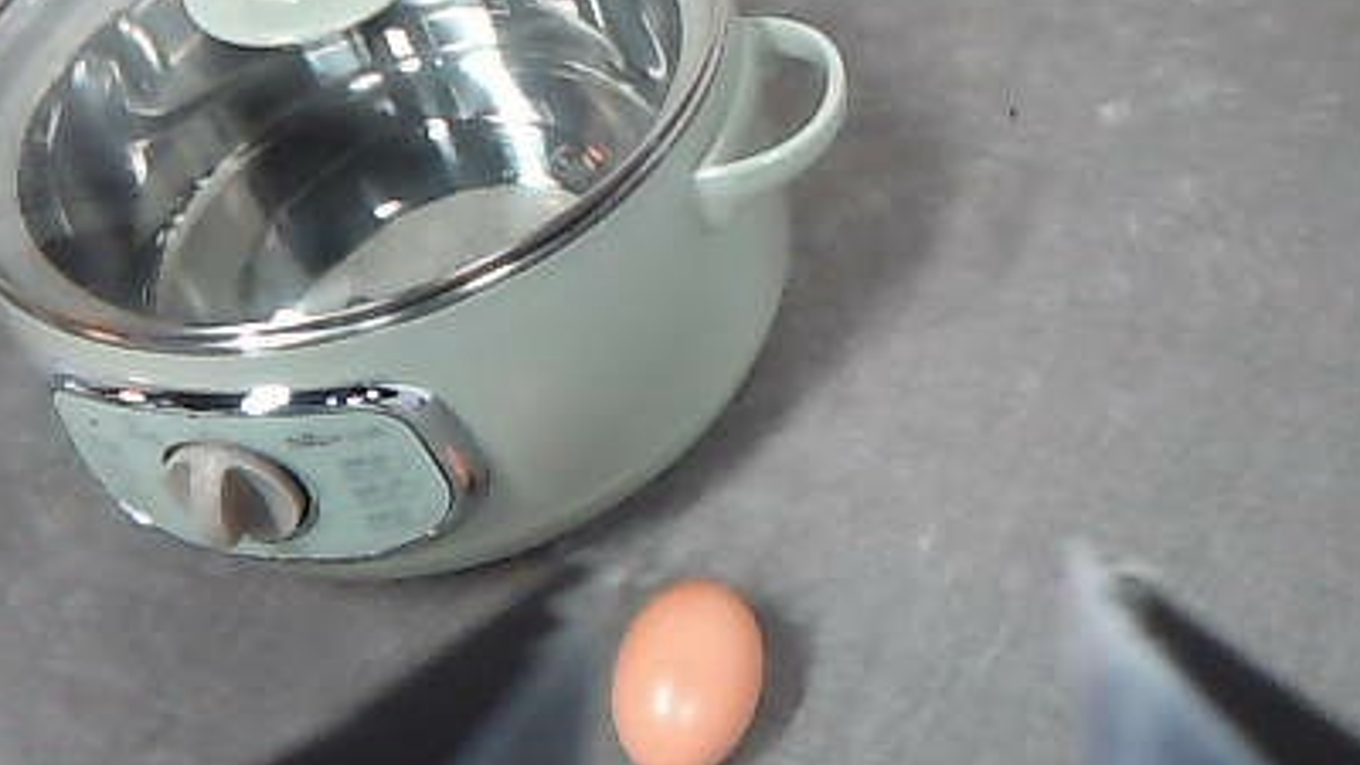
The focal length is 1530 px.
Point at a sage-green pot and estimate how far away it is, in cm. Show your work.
Pixel: (583, 362)
Edges: (46, 376), (731, 7)
Size in pixels = √((731 − 46)² + (376 − 7)²) = 778 px
True size ≈ 21.6 cm
Depth = focal length × true size ÷ size in pixels = 1530 × 21.6 ÷ 778 = 42.5 cm
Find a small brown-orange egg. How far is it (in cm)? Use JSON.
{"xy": [691, 678], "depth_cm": 42.8}
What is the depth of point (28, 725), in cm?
47.7
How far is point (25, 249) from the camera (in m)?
0.436
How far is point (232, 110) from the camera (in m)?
0.521
